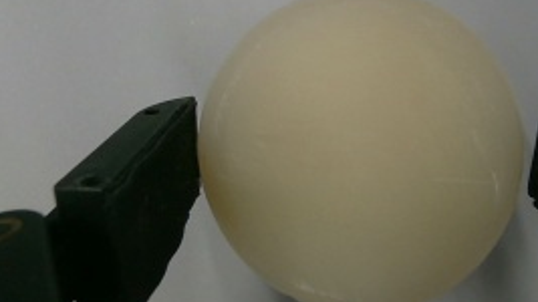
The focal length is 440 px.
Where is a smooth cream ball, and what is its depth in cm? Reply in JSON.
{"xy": [361, 143], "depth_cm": 8.5}
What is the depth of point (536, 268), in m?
0.116
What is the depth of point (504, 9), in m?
0.121
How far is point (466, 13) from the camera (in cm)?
12.1
